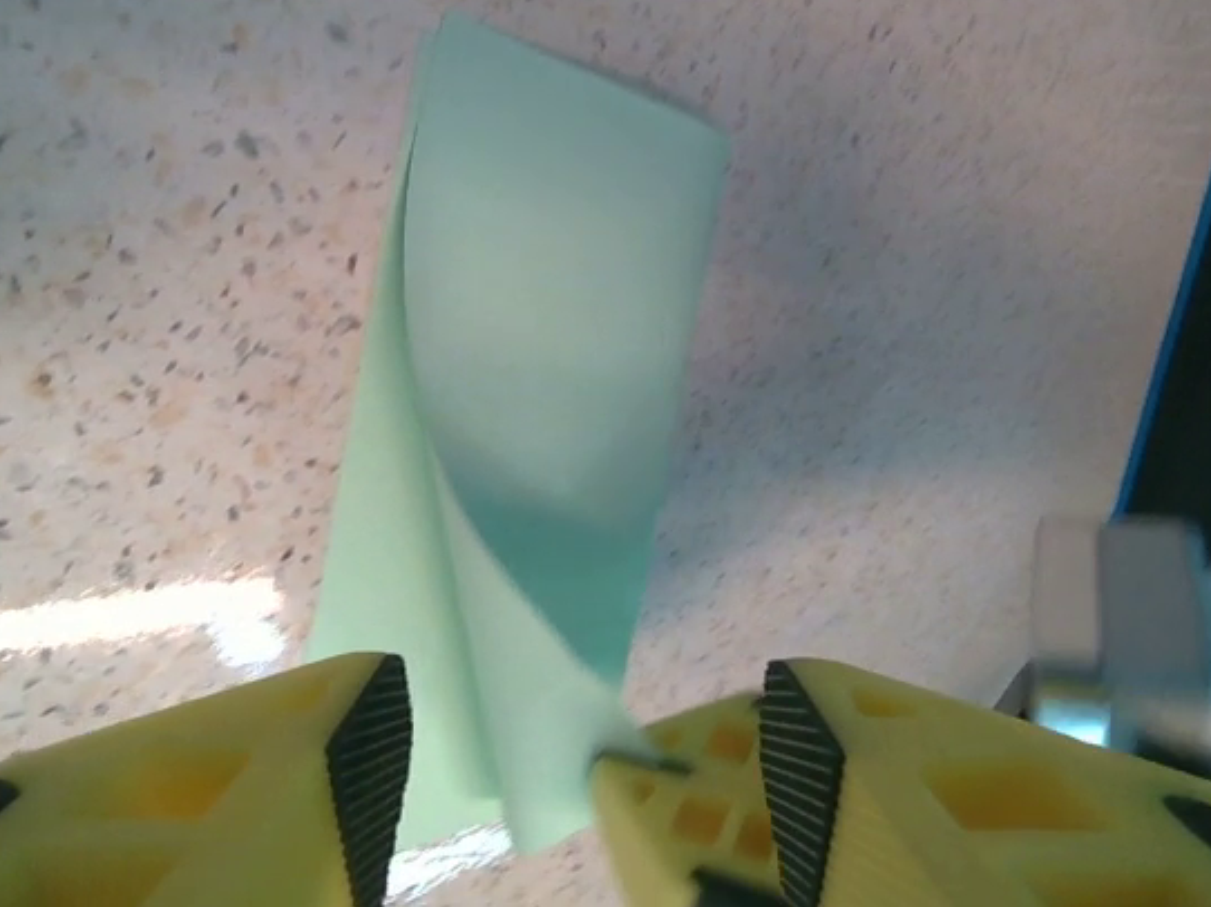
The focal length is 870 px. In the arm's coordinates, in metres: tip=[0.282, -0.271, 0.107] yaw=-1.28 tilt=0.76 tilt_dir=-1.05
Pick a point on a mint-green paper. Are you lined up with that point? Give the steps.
Mint-green paper: pixel (557, 199)
Going straight down, the gripper lands at: (233, 440)
Error right in the picture ≈ 0.078 m
Error up in the picture ≈ 0.038 m
Picture right, in the arm's axes = (cos(yaw), sin(yaw)) = (cos(-1.28), sin(-1.28)) = (0.287, -0.958)
Picture up, in the arm's axes = (-sin(yaw), cos(yaw)) = (0.958, 0.287)
Move = error right × picture right + error up × picture up = 0.078 × (0.287, -0.958) + 0.038 × (0.958, 0.287) = (0.059, -0.064) m
Goal = tip + move = (0.282, -0.271) + (0.059, -0.064) = (0.341, -0.335) m
Distance to move = √(0.059² + (-0.064)²) = 0.087 m
Lined up (within 0.02 m)? 0.087 ≥ 0.02, so no
